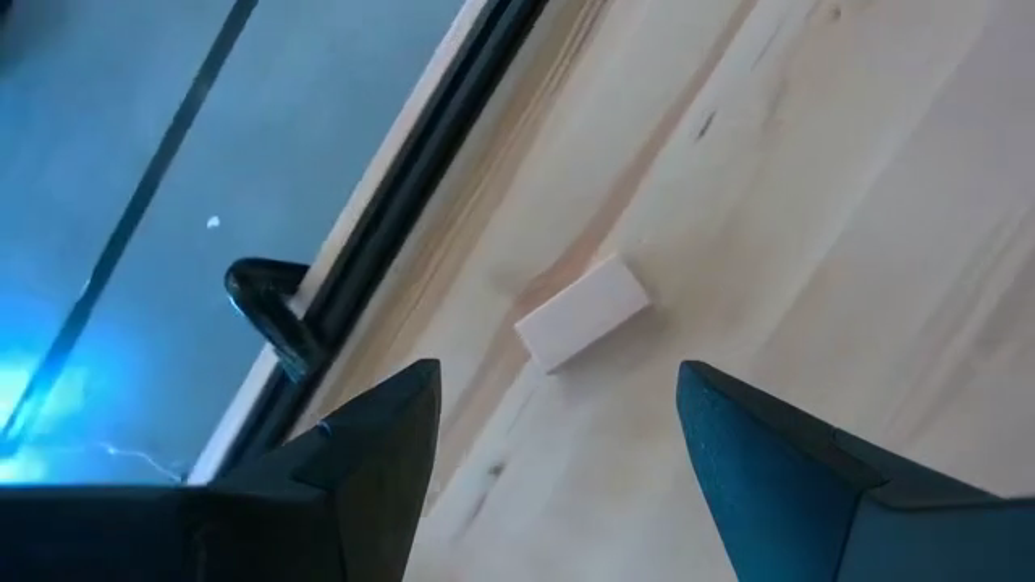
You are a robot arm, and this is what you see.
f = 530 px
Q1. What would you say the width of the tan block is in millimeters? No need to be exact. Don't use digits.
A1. twenty-nine millimetres

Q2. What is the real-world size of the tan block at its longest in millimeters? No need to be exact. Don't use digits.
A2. sixty-two millimetres

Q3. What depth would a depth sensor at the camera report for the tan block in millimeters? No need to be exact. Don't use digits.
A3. two hundred forty-six millimetres

